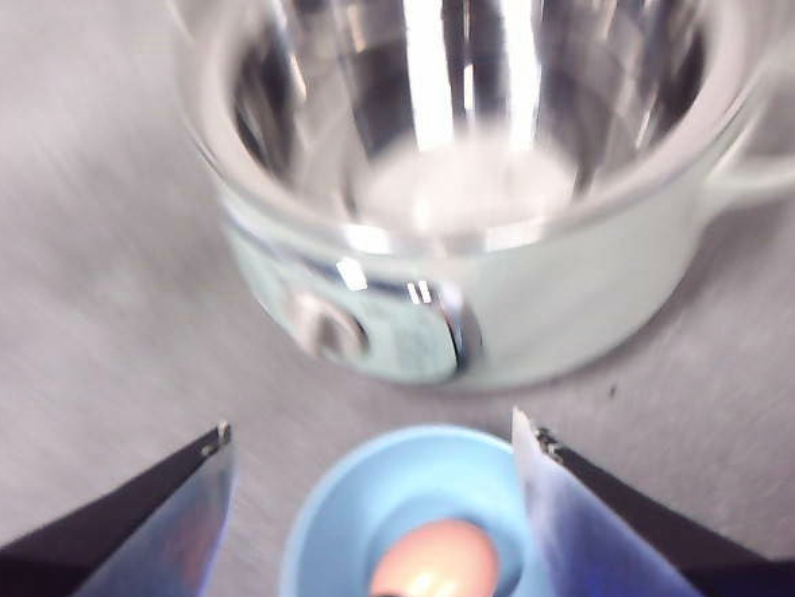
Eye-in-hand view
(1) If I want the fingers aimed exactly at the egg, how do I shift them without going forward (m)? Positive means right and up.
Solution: (0.03, -0.11)
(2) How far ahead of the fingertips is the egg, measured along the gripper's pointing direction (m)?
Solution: 0.08
